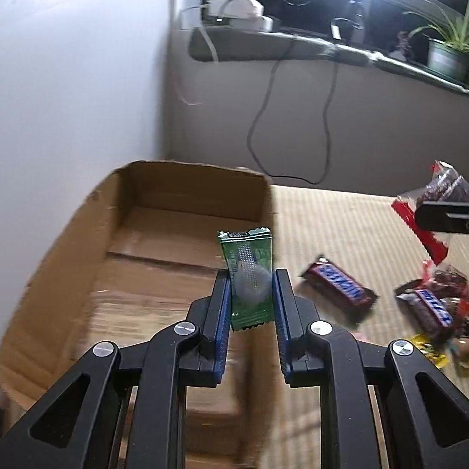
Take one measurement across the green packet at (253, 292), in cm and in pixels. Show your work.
Actual size ≈ 4.4 cm
Endpoints: (244, 231), (258, 326)
Size in pixels = √((258 - 244)² + (326 - 231)²) = 96 px
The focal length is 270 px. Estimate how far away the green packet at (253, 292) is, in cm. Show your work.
Distance = focal length × actual size / size in pixels = 270 × 4.4 / 96 = 12.4 cm
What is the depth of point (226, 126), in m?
0.609
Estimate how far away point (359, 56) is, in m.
0.507
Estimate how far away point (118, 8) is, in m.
0.264
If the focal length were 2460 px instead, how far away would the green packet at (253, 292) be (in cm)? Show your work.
Distance = focal length × actual size / size in pixels = 2460 × 4.4 / 96 = 112.8 cm
